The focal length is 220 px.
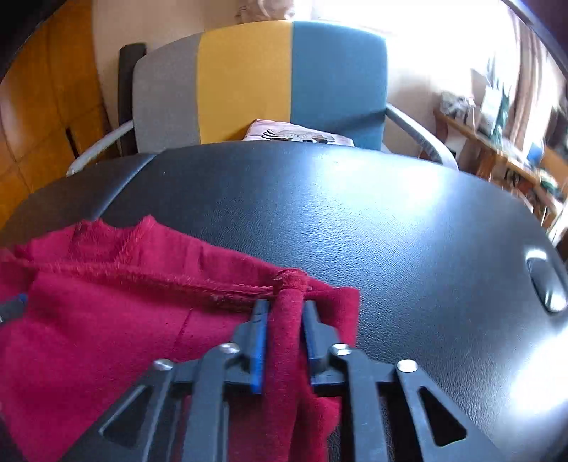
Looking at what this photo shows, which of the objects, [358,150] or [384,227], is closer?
[384,227]

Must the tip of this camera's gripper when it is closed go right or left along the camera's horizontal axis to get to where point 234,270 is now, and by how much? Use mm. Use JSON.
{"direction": "left", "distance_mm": 36}

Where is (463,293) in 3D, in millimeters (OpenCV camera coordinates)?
(159, 39, 140)

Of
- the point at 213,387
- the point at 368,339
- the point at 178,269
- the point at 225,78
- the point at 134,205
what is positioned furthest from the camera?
the point at 225,78

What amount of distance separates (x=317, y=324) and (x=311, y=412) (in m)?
0.044

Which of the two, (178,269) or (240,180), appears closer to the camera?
(178,269)

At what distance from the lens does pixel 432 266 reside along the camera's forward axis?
160 millimetres

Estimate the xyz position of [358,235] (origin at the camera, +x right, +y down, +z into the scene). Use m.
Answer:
(0.066, -0.011, 0.184)

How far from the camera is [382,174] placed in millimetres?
257

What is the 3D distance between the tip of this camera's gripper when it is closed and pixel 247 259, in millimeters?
48

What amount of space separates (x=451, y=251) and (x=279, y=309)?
18.5 centimetres

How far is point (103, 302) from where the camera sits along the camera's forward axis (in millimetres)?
128

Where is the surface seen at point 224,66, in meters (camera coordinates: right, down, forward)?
(-0.217, -0.669, 0.575)

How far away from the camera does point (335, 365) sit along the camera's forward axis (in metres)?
0.072

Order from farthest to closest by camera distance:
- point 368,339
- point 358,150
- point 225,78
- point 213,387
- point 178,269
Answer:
point 225,78
point 358,150
point 178,269
point 368,339
point 213,387

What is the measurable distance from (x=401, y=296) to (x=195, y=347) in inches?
5.74

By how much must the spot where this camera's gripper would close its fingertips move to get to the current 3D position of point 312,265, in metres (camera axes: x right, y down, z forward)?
(0.021, -0.024, 0.034)

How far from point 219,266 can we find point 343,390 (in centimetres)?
12.3

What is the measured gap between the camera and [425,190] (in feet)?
0.784

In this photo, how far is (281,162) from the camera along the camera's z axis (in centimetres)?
26.9

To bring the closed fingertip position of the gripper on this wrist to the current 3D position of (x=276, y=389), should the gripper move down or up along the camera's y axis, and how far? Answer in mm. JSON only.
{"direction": "down", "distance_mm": 23}

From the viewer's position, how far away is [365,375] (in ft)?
0.201

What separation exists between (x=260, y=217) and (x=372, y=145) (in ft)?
2.348

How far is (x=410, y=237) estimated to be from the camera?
183 mm

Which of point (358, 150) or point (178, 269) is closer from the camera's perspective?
point (178, 269)

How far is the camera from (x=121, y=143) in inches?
32.54

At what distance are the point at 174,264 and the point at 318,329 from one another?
0.124 meters
